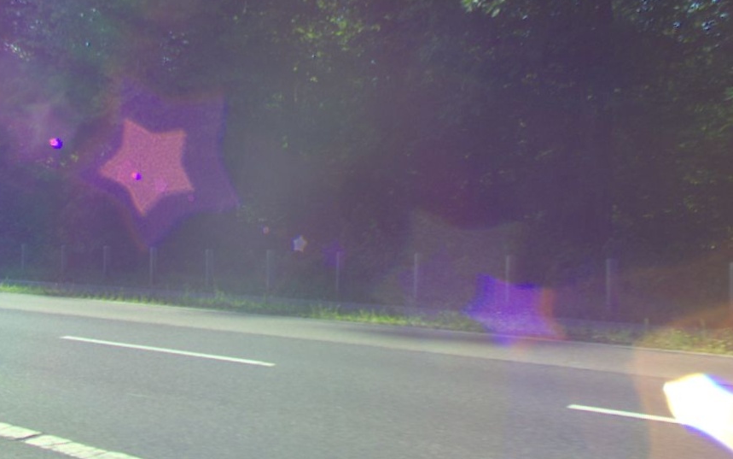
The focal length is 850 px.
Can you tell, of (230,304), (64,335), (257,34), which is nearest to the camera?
(64,335)

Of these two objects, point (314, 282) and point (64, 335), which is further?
point (314, 282)

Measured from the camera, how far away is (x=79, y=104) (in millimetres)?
20463

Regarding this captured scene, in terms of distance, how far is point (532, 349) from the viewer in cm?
969

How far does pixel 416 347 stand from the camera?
974 centimetres

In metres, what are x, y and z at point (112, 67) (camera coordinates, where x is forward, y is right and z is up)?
(20.18, -6.25, 3.90)

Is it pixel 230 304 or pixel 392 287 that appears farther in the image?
pixel 392 287

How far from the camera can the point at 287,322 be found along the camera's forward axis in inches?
462

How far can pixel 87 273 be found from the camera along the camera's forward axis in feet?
70.9

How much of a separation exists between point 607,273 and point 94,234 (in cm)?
1484

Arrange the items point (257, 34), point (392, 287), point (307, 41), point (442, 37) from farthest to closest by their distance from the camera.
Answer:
point (307, 41), point (257, 34), point (442, 37), point (392, 287)

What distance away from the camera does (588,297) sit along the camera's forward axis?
51.6ft

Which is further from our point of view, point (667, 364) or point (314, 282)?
point (314, 282)

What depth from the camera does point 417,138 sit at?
1739 cm

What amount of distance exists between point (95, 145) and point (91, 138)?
44.8 inches

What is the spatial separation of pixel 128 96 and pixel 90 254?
6063 millimetres

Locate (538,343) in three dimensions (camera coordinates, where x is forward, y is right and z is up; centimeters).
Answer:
(1025, 189, -125)

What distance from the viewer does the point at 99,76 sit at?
68.1 ft

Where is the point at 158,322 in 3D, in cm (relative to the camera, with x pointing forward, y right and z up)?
(1178, -294, -128)

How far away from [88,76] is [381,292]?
9401 millimetres

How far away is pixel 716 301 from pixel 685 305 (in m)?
0.57

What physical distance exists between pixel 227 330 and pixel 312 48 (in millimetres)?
16425

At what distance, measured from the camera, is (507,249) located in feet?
60.4
